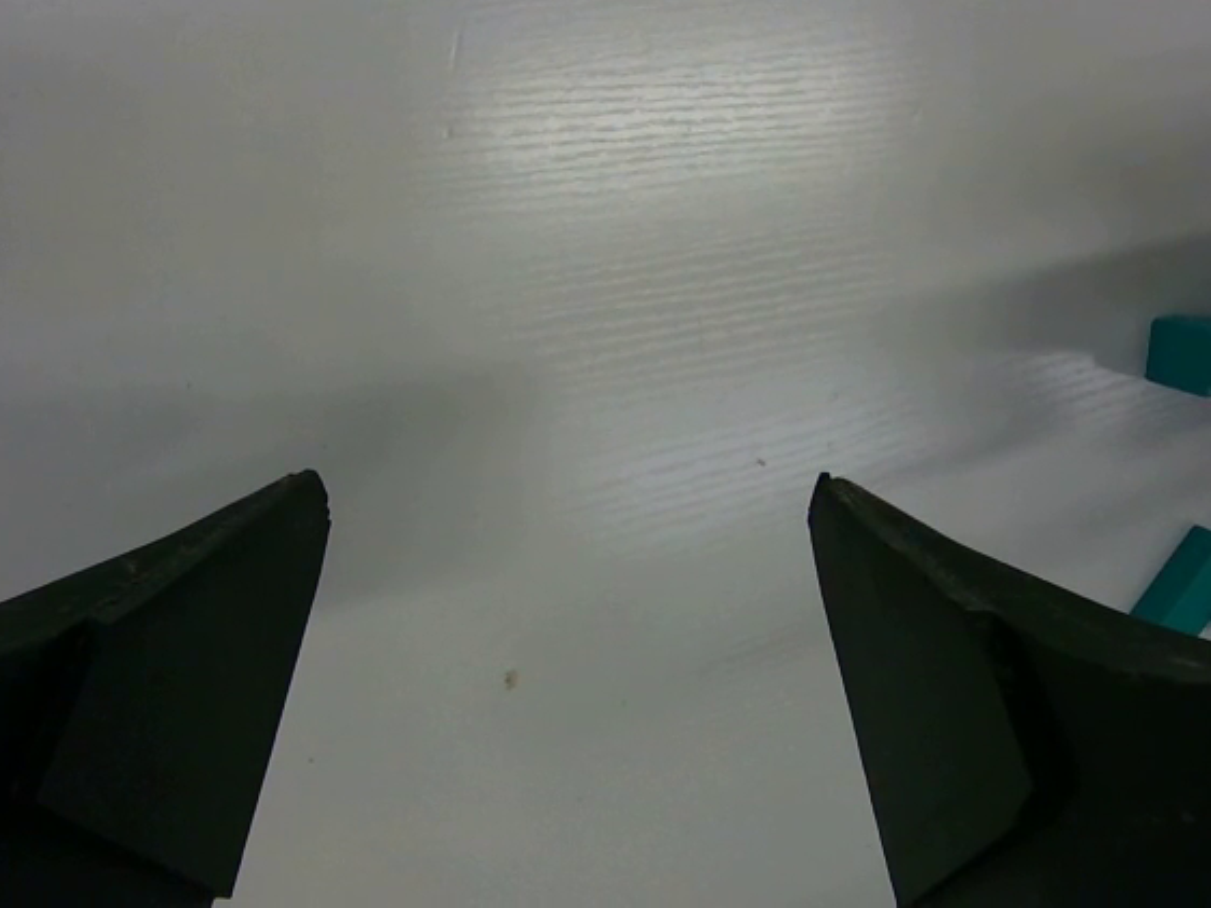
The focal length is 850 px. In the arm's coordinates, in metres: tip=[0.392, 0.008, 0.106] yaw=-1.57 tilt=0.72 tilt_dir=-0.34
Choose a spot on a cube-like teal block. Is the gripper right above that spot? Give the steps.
Cube-like teal block: at (1205, 568)
Where the gripper would land: (483, 391)
Offset right in the picture: about 0.290 m
Offset up in the picture: about -0.093 m
Picture right, in the arm's axes = (cos(yaw), sin(yaw)) = (cos(-1.57), sin(-1.57)) = (0.001, -1.000)
Picture up, in the arm's axes = (-sin(yaw), cos(yaw)) = (1.000, 0.001)
Move = offset right * picture right + offset up * picture up = 0.290 * (0.001, -1.000) + (-0.093) * (1.000, 0.001) = (-0.093, -0.290) m
Target = tip + move = (0.392, 0.008) + (-0.093, -0.290) = (0.299, -0.282) m
Length of the move = sqrt((-0.093)^2 + (-0.290)^2) = 0.305 m
Lined up (within 0.02 m)? 0.305 >= 0.02, so no
